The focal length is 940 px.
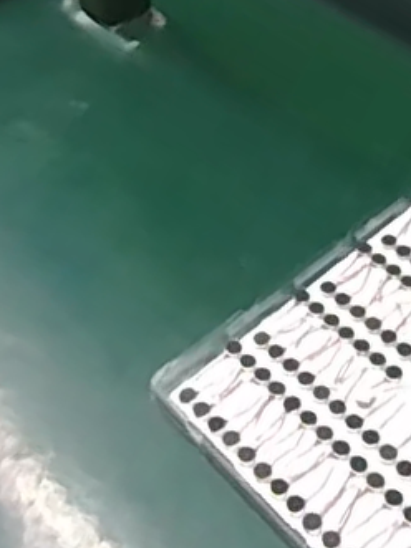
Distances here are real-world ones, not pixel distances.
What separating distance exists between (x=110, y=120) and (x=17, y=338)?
18.7 cm

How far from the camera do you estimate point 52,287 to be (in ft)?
1.855

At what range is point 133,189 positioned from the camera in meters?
0.610

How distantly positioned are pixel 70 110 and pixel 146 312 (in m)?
0.201

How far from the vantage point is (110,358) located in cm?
53.0

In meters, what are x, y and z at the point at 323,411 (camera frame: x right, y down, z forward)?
(0.061, 0.070, 0.491)

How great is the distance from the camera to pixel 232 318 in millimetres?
528

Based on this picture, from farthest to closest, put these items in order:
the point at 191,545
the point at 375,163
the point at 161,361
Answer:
1. the point at 375,163
2. the point at 161,361
3. the point at 191,545

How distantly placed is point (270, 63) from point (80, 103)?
14.5 centimetres

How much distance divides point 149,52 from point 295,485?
1.232ft

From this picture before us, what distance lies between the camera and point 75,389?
1.710 feet

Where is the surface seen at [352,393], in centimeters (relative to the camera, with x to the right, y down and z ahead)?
(7.6, 6.1, 49.5)

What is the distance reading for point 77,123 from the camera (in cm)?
66.5

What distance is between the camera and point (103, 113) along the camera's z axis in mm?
668

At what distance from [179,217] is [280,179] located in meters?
0.073

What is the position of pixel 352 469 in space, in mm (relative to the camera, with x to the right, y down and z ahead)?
(72, 94, 468)

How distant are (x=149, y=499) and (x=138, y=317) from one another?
0.106 metres

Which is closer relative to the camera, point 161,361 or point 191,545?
point 191,545

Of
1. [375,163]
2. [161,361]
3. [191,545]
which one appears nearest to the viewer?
[191,545]

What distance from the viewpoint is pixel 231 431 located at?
489 millimetres

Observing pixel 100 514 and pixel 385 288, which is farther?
pixel 385 288

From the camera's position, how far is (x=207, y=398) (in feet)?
1.653

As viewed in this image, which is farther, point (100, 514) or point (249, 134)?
point (249, 134)
